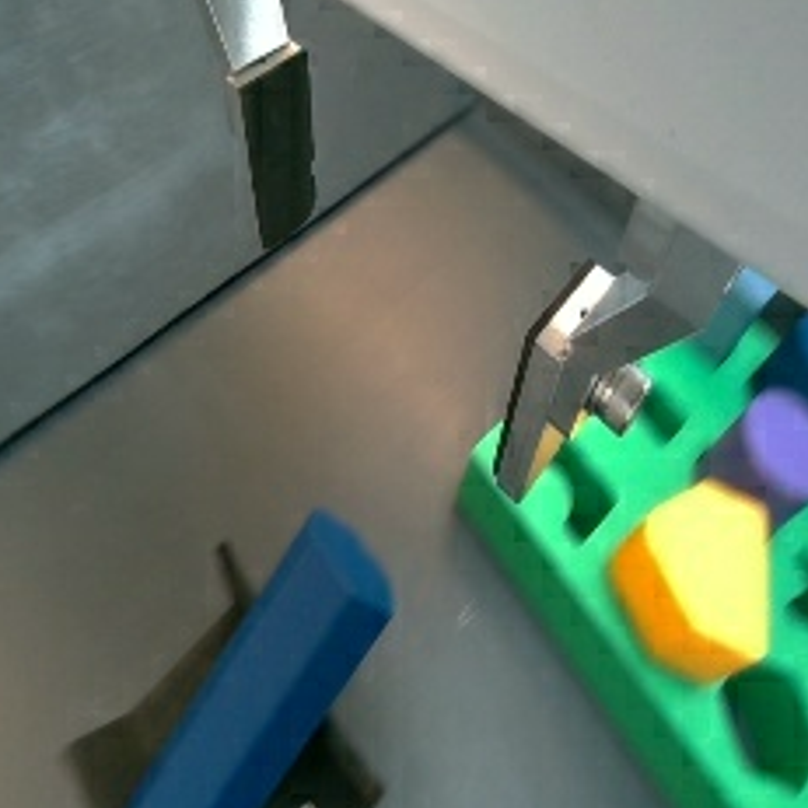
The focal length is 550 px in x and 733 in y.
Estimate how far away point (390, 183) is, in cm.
50.5
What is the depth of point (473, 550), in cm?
36.7
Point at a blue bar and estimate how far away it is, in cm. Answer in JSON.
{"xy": [323, 610], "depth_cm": 21.9}
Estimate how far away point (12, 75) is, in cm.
35.5
